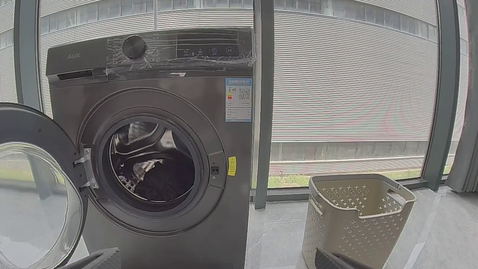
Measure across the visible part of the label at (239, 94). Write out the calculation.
Real span ≈ 10.7 cm
Endpoints: (239, 78), (239, 121)
Span in the image = 121 - 78 = 43 px
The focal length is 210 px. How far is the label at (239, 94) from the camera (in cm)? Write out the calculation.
Depth = focal length * real span / span in the image = 210 * 10.7 / 43 = 52.3 cm
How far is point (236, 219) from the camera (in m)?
0.60
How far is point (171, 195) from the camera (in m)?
0.66
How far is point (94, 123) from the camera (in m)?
0.54
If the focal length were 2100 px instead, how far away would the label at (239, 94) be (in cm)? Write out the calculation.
Depth = focal length * real span / span in the image = 2100 * 10.7 / 43 = 522.6 cm
